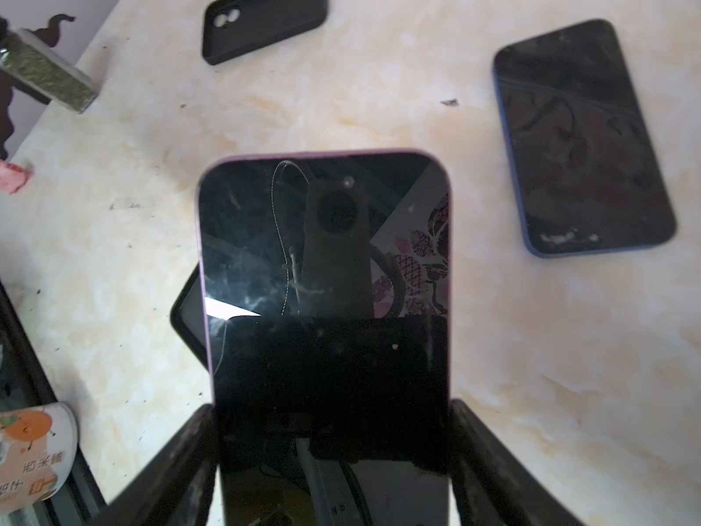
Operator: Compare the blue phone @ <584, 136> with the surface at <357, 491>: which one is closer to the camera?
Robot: the surface at <357, 491>
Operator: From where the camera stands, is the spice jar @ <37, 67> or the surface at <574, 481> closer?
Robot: the surface at <574, 481>
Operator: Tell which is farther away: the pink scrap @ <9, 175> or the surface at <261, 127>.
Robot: the pink scrap @ <9, 175>
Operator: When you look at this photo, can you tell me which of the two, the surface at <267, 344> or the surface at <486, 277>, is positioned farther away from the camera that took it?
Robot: the surface at <486, 277>
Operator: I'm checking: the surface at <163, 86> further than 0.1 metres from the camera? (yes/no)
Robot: yes
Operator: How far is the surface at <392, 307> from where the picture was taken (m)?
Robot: around 0.084 metres
